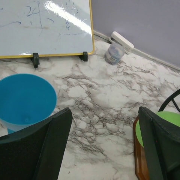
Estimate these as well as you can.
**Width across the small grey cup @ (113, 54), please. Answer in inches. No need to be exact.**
2 inches

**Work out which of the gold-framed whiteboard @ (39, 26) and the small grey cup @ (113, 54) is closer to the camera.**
The gold-framed whiteboard

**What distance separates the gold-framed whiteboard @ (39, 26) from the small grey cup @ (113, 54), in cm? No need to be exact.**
23 centimetres

